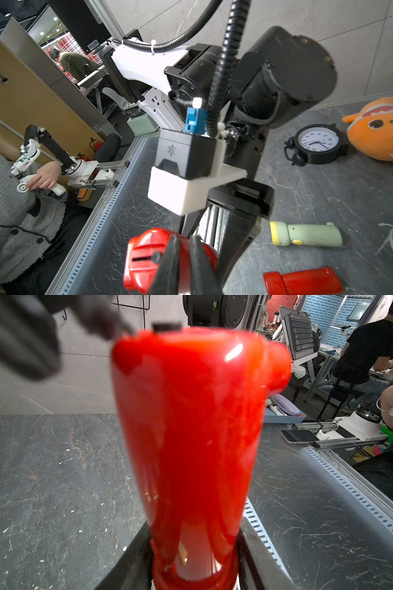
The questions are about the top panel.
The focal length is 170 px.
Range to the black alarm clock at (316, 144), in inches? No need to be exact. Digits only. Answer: 18
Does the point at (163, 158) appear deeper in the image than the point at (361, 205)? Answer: no
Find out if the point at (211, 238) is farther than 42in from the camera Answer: no
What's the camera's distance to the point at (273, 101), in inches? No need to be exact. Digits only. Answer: 5
